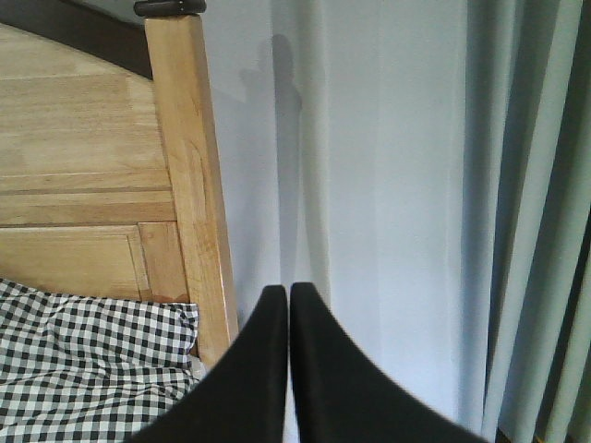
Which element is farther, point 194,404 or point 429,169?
point 429,169

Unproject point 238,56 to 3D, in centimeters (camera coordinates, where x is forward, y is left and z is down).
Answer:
(74.8, 7.8, -23.6)

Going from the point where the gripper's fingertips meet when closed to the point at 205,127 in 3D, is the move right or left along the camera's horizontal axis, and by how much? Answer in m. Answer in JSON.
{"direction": "left", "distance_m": 0.117}

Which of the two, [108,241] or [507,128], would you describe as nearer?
[108,241]

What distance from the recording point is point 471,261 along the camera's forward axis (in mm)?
895

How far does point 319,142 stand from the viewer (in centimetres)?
71.0

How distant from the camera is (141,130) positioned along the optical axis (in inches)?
26.18

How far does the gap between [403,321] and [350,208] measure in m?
0.236

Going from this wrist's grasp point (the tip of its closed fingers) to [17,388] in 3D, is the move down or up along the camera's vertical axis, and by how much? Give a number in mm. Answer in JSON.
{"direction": "down", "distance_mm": 223}

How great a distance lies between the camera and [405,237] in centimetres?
79.1

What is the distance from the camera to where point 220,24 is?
2.388ft

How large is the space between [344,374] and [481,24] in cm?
79.7

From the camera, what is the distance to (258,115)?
30.91 inches

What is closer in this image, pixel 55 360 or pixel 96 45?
pixel 96 45

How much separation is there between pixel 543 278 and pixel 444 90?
469 millimetres

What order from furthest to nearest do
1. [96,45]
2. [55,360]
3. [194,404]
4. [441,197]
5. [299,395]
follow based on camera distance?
[441,197] → [55,360] → [96,45] → [299,395] → [194,404]

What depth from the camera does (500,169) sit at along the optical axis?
80.9cm

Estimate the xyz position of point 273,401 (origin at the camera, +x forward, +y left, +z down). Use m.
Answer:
(0.070, 0.002, 0.030)

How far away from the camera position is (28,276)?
767 millimetres

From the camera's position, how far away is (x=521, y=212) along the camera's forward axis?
2.763 ft

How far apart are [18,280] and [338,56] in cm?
63.5

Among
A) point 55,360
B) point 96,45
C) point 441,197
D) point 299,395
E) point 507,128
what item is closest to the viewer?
point 299,395

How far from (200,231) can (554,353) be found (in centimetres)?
77.8

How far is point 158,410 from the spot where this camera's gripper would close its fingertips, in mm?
582

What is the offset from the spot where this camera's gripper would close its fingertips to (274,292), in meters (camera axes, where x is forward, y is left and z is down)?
(0.000, 0.003, -0.007)

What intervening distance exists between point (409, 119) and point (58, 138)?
1.761 ft

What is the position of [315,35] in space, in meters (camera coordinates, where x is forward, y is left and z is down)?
(0.690, -0.043, -0.249)
